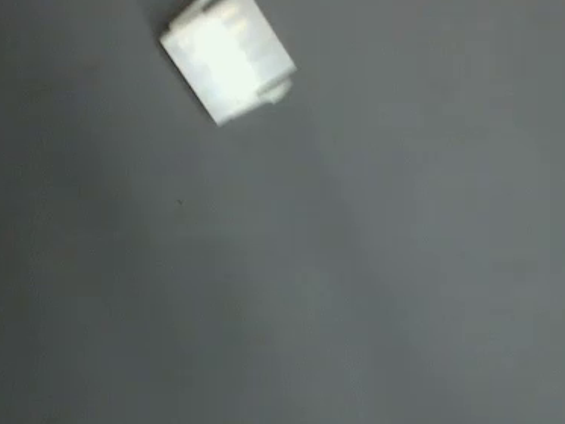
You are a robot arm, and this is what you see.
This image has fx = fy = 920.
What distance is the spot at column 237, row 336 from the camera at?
About 26.3 centimeters.

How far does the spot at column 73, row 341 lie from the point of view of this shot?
About 25.7 centimeters.

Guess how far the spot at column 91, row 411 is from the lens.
About 26.5 centimeters.

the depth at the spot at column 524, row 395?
About 28.1 centimeters.

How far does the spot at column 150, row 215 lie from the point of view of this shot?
About 24.9 centimeters.

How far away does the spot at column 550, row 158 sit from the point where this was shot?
About 25.8 centimeters.

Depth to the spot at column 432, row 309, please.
About 26.8 centimeters.

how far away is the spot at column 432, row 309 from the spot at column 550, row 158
About 5.4 centimeters.

